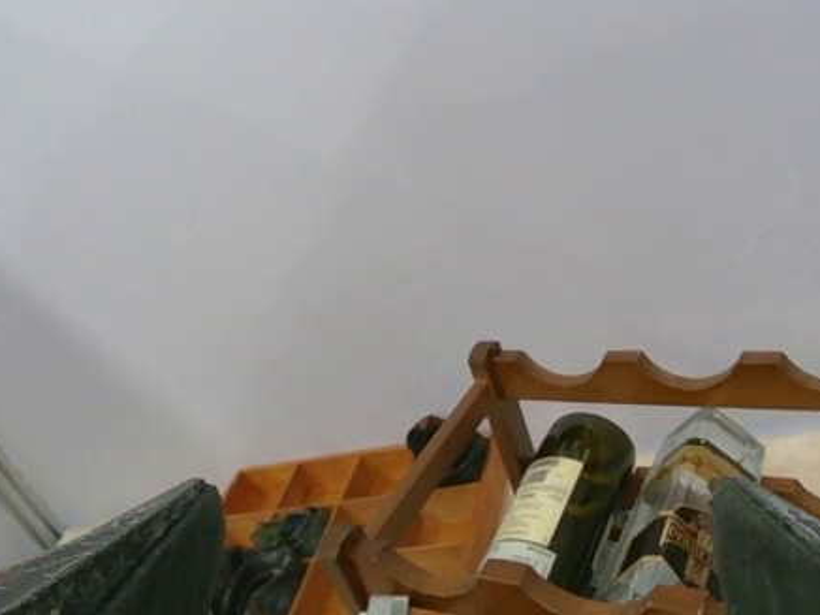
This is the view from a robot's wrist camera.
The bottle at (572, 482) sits 18 in from the gripper's fingertips.
